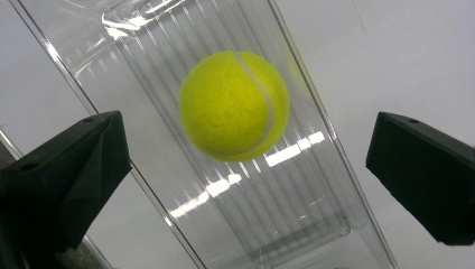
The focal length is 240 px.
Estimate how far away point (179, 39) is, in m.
0.174
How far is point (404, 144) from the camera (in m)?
0.076
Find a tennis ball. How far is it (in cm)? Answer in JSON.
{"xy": [234, 107], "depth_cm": 12.0}
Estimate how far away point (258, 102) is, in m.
0.122
